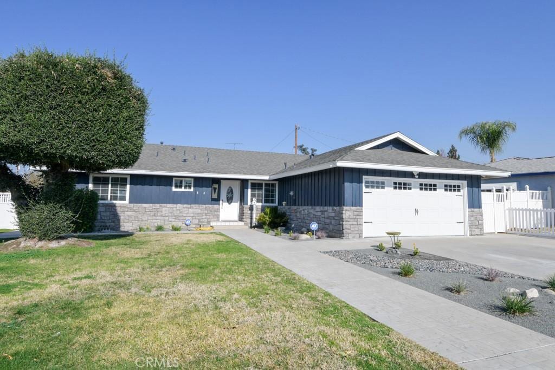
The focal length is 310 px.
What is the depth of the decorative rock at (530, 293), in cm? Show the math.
Edge pixels: (522, 293), (539, 293)
Real size ~ 26.3 cm
Apparent size = 539 - 522 = 17 px
Distance = focal length * real size / apparent size = 310 * 26.3 / 17 = 479.6 cm
